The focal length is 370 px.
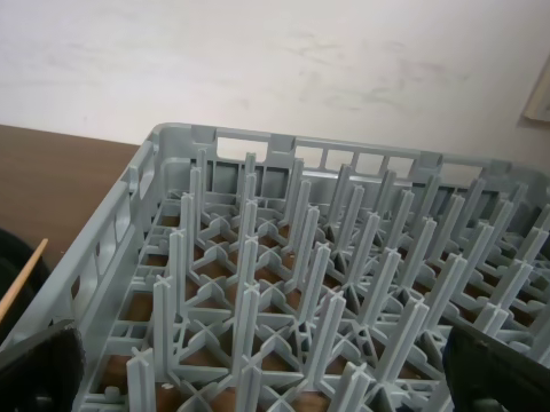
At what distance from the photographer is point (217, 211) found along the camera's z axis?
1.461 ft

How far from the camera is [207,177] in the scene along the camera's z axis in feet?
1.52

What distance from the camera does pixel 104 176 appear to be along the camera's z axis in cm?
50.6

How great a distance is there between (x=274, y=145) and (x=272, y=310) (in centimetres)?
21.5

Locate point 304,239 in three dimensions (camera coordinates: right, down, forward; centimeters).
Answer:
(2.6, 3.1, 34.2)

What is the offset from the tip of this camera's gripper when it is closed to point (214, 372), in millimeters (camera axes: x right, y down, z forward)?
(-38, 81, 161)

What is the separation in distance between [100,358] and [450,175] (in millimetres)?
511

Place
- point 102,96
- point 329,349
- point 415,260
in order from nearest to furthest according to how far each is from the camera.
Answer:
point 329,349, point 415,260, point 102,96

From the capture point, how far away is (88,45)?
54.6cm

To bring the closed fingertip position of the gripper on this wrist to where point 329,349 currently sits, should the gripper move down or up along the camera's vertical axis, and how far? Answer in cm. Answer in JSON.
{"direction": "down", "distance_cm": 6.3}

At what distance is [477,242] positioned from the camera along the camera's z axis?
0.38m

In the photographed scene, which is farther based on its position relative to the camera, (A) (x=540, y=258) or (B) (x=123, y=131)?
(B) (x=123, y=131)

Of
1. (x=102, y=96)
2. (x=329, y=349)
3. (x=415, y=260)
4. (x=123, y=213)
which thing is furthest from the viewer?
(x=102, y=96)

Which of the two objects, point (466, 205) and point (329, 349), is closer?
point (329, 349)

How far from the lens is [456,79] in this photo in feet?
1.81

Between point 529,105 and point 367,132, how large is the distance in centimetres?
23.8

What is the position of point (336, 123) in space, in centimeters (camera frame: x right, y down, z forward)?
(9.6, -13.1, 59.0)

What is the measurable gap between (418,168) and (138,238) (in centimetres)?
35.0

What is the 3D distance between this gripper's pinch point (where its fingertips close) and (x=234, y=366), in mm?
185

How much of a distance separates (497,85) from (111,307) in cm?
58.8

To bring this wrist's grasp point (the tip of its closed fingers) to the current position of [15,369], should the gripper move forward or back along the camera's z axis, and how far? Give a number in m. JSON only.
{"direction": "back", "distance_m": 0.027}

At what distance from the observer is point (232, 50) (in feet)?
1.78

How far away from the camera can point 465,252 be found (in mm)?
399

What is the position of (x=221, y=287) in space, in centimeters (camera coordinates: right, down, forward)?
(-4.7, 7.2, 32.8)

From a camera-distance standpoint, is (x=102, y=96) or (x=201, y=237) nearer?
(x=201, y=237)

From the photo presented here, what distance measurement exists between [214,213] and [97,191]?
165 mm

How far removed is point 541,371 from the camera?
0.07 metres
